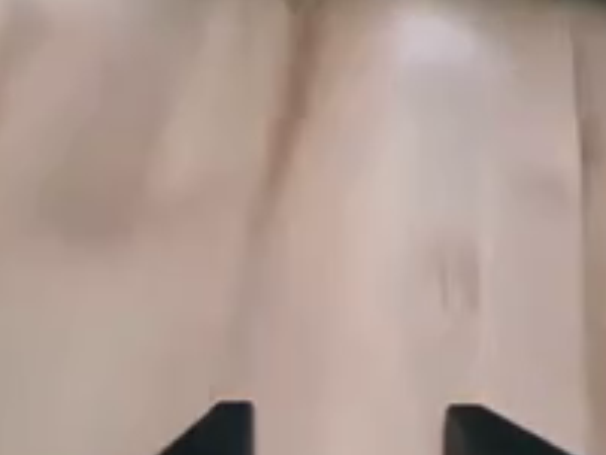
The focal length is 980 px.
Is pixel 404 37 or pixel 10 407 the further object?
pixel 404 37

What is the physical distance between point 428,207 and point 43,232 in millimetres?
160

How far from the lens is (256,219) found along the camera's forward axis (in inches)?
15.83

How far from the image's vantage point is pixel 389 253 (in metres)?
0.398

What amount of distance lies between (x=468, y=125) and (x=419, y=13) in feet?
0.304

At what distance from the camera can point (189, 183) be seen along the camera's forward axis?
0.412m

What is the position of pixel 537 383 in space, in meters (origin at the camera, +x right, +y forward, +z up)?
(0.085, 0.360, -0.057)

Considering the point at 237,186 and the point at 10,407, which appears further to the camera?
the point at 237,186

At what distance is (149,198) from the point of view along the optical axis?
15.83 inches

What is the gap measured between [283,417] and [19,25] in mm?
252

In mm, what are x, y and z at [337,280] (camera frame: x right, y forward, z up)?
(13, 384, -21)

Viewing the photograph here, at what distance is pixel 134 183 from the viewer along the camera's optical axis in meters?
0.407

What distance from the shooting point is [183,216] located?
397 mm

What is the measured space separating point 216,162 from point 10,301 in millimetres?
113

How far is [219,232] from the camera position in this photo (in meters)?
0.393

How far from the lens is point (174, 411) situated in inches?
12.97

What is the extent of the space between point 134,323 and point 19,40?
0.600ft

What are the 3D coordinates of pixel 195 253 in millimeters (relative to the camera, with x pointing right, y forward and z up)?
(-42, 383, -10)

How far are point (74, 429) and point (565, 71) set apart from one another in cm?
32.0

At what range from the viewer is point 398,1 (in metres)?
0.539

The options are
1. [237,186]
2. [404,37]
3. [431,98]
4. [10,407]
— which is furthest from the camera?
[404,37]

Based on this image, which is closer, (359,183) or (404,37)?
(359,183)

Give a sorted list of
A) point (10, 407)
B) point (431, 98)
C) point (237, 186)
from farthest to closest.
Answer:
point (431, 98) → point (237, 186) → point (10, 407)
